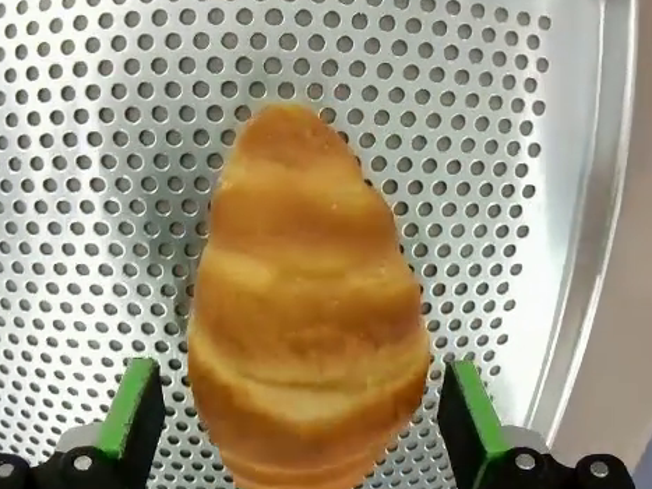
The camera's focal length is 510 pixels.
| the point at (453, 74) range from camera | 14.4 cm |
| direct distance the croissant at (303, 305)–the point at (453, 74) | 8.4 cm |
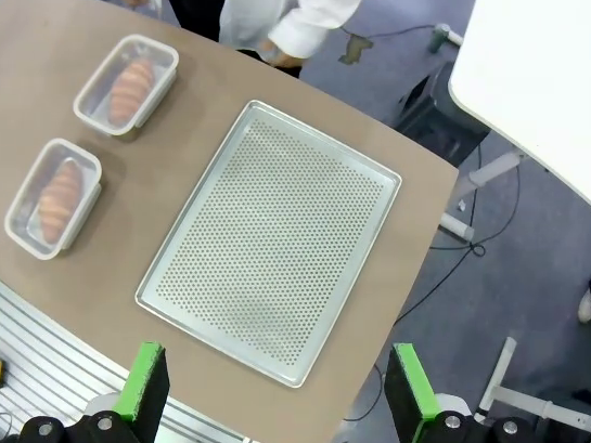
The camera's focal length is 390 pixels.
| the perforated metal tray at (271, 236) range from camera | 64.5 cm |
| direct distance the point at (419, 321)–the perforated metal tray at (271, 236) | 113.7 cm |
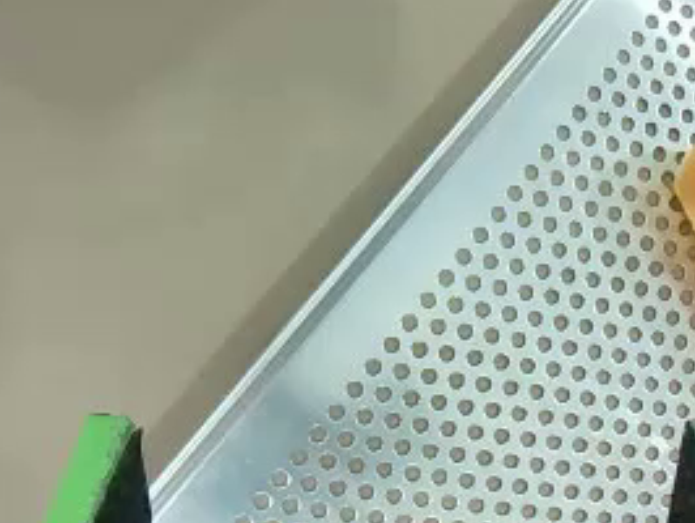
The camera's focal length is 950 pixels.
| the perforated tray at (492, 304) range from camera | 27.0 cm |
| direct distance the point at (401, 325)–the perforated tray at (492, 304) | 2.7 cm |
